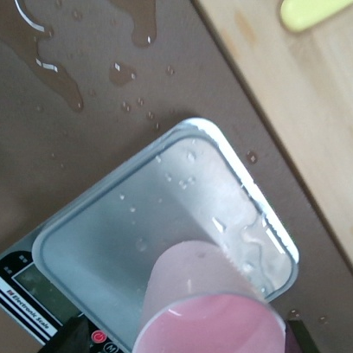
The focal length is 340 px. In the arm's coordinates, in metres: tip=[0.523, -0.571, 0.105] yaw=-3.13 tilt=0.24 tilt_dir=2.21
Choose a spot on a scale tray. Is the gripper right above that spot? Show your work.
Scale tray: pixel (128, 243)
Spot straight below the gripper: (175, 250)
Offset right in the picture ≈ -0.033 m
Offset up in the picture ≈ 0.022 m
Picture right, in the arm's axes = (cos(yaw), sin(yaw)) = (cos(-3.13), sin(-3.13)) = (-1.000, -0.012)
Picture up, in the arm's axes = (-sin(yaw), cos(yaw)) = (0.012, -1.000)
Move = offset right × picture right + offset up × picture up = -0.033 × (-1.000, -0.012) + 0.022 × (0.012, -1.000) = (0.033, -0.022) m
New position = tip + move = (0.523, -0.571) + (0.033, -0.022) = (0.556, -0.593) m
Length of the move = √(0.033² + (-0.022)²) = 0.040 m
Lined up (within 0.02 m)? 0.040 ≥ 0.02, so no
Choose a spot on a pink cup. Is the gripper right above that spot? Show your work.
Pink cup: pixel (210, 350)
Spot straight below the gripper: (175, 250)
Offset right in the picture ≈ 0.015 m
Offset up in the picture ≈ -0.029 m
Picture right, in the arm's axes = (cos(yaw), sin(yaw)) = (cos(-3.13), sin(-3.13)) = (-1.000, -0.012)
Picture up, in the arm's axes = (-sin(yaw), cos(yaw)) = (0.012, -1.000)
Move = offset right × picture right + offset up × picture up = 0.015 × (-1.000, -0.012) + (-0.029) × (0.012, -1.000) = (-0.015, 0.029) m
New position = tip + move = (0.523, -0.571) + (-0.015, 0.029) = (0.508, -0.542) m
Length of the move = √((-0.015)² + 0.029²) = 0.033 m
Lined up (within 0.02 m)? 0.033 ≥ 0.02, so no
